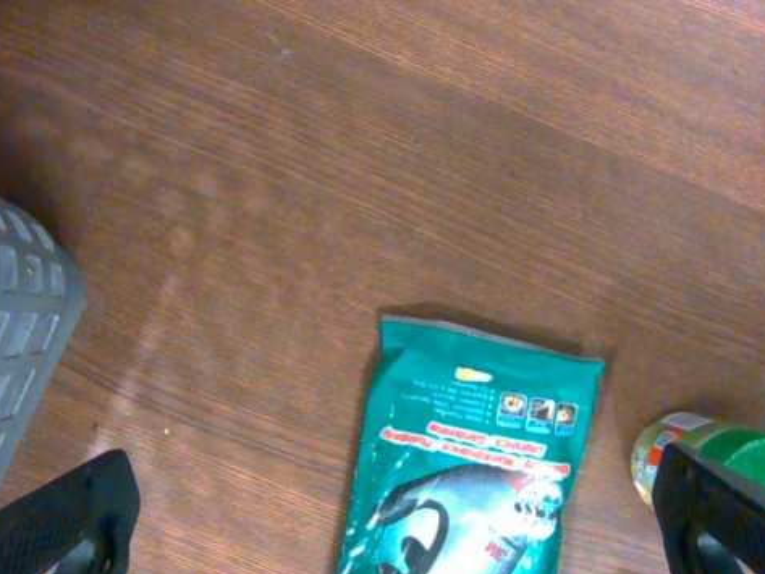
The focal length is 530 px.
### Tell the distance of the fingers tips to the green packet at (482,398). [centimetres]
Around 22.4cm.

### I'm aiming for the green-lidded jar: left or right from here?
Right.

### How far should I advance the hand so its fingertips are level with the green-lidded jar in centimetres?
Around 12.5cm.

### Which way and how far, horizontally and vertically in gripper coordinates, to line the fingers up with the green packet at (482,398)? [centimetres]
5.0cm to the right, 12.2cm down.

